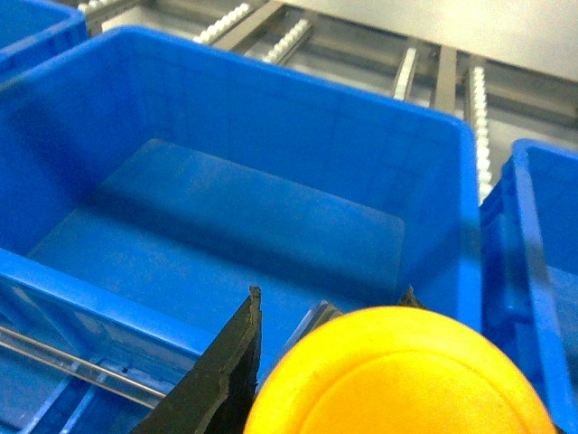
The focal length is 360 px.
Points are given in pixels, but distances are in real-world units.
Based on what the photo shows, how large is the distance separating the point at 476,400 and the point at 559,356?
0.664ft

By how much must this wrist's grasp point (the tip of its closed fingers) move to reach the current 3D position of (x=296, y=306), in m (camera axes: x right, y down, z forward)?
(-0.007, 0.065, 0.302)

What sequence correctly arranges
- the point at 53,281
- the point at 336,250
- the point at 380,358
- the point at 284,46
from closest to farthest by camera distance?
the point at 380,358 < the point at 53,281 < the point at 336,250 < the point at 284,46

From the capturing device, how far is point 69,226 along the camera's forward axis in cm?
42.8

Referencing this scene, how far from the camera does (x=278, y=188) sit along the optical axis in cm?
50.7

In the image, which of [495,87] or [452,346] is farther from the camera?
[495,87]

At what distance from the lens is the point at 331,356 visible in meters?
0.064

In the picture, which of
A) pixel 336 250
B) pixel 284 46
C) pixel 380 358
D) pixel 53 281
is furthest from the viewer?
pixel 284 46

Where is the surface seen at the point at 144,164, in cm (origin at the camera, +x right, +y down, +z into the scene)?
(-21.2, -8.9, 50.8)

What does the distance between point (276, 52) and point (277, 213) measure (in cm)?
52.7

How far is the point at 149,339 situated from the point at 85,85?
0.332 m

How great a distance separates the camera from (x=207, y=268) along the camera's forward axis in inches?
16.56

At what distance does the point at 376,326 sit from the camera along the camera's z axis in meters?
0.073

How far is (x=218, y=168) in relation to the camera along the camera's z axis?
20.41 inches

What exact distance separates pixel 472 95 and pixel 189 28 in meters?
0.786

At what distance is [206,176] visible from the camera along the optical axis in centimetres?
50.7

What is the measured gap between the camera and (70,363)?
322 millimetres

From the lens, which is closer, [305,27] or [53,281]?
[53,281]

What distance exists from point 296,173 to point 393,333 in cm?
42.8

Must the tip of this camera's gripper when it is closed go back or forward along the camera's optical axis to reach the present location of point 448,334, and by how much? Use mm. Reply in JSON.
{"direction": "back", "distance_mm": 24}

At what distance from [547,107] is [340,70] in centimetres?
53.0

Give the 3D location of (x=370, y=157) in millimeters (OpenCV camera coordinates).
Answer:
(92, -84, 439)

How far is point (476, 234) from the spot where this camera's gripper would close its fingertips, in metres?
0.227

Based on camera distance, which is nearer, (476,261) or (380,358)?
(380,358)

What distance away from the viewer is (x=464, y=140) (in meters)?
0.368

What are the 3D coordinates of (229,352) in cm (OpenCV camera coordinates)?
(-1.4, 2.6, 7.5)

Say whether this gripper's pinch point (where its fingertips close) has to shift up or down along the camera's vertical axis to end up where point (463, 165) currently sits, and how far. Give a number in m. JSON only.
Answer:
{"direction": "up", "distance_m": 0.081}
